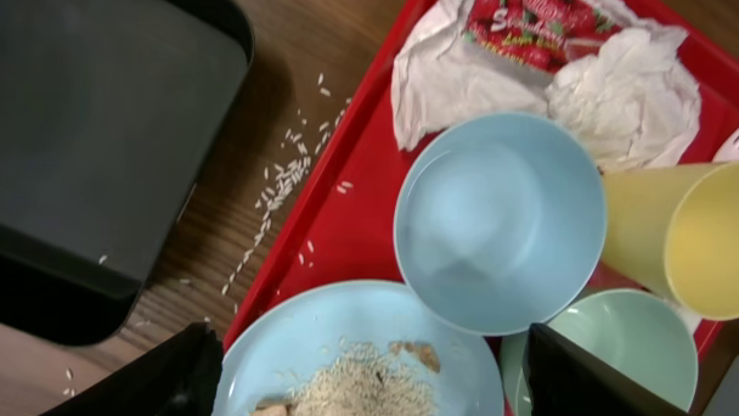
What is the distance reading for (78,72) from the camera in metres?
0.210

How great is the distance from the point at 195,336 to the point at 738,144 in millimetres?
350

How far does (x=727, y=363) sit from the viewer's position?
0.993 feet

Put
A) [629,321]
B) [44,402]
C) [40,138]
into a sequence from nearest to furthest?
[40,138], [44,402], [629,321]

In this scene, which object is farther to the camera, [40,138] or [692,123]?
[692,123]

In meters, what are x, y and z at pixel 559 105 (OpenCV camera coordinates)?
(0.110, -0.060, 0.226)

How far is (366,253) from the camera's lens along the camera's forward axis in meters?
0.246

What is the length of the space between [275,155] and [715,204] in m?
0.253

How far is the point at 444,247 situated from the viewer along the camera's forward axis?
0.819ft

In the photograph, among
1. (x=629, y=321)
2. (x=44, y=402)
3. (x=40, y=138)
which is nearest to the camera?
(x=40, y=138)

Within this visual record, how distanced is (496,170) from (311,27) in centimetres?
14.1

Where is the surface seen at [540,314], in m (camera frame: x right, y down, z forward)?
(0.096, 0.060, 0.220)

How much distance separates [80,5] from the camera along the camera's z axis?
20.5cm

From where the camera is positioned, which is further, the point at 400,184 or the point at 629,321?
the point at 629,321

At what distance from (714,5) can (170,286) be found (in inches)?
15.60

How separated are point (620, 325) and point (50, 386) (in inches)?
14.43

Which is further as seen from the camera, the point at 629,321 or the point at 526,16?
the point at 629,321

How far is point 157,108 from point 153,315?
12.2cm

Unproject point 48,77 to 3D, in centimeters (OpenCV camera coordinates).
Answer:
(-17.1, -7.0, 20.9)

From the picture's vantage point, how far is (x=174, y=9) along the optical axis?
0.212 m

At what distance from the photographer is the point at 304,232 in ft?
0.774

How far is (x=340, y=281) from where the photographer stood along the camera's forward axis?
246 millimetres

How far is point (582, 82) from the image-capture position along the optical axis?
223mm
